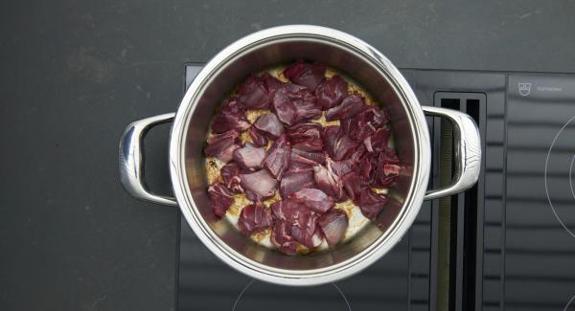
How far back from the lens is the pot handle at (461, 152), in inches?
About 22.9 inches.
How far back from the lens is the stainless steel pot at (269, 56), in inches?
About 24.7 inches.
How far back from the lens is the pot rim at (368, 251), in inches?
About 22.8 inches.
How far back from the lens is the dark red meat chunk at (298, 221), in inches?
About 25.4 inches.
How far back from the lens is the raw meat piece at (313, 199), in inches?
About 25.5 inches.
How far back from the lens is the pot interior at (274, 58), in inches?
About 25.1 inches.
